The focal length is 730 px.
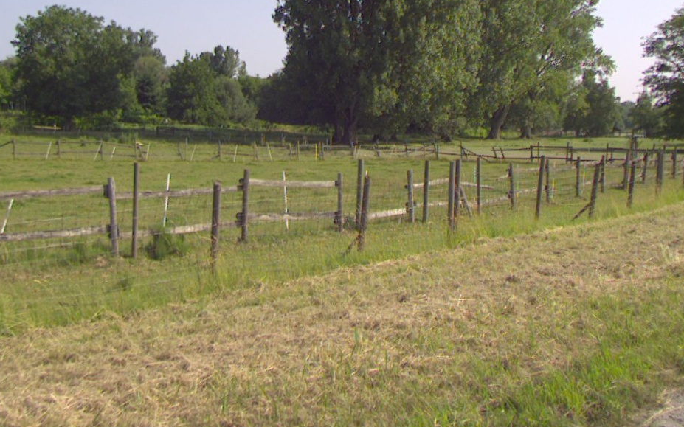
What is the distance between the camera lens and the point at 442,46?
78084 millimetres

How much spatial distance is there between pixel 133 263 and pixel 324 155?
44.2m

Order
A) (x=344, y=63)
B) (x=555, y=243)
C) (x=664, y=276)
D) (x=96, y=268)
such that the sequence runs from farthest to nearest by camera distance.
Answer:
(x=344, y=63) → (x=555, y=243) → (x=96, y=268) → (x=664, y=276)

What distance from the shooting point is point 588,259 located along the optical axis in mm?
9969

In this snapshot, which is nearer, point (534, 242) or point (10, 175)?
point (534, 242)

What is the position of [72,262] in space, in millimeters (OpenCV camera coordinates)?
(-4121, 742, 10899)

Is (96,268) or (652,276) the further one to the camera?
(96,268)

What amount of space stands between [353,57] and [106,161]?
36774mm

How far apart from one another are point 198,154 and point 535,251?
4804 centimetres

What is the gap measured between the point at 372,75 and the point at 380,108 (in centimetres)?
349

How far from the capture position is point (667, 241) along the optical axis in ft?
38.1

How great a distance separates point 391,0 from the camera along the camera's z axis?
76.0 m

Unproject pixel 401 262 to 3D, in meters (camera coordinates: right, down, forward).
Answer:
(0.81, 0.64, 10.67)

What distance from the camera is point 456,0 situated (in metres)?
77.9

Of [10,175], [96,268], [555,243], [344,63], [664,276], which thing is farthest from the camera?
[344,63]

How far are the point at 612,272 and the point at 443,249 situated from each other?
12.4 feet

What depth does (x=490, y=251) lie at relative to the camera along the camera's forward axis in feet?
38.1

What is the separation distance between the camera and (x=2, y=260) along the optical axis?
1118 centimetres

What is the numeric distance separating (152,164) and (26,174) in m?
10.9

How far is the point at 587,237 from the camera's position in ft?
41.6

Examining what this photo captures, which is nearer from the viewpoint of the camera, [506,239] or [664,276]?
[664,276]

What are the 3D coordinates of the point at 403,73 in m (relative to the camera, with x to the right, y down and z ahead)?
(6.48, -14.35, 78.30)

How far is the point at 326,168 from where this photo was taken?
4611cm
